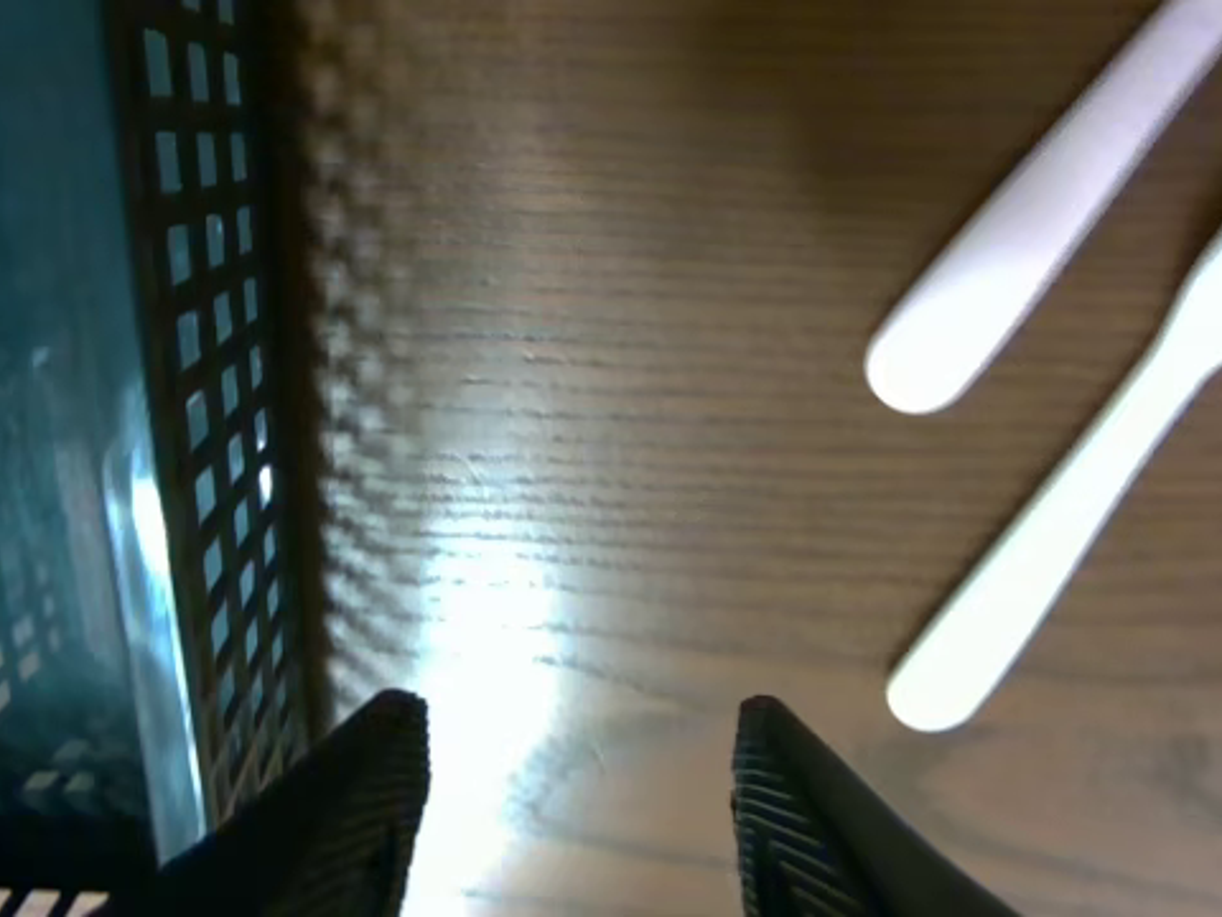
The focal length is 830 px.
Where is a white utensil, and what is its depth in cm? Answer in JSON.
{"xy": [966, 306], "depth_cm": 16.9}
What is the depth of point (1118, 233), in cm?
16.7
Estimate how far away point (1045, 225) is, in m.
0.16
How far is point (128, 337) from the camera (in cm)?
12.5
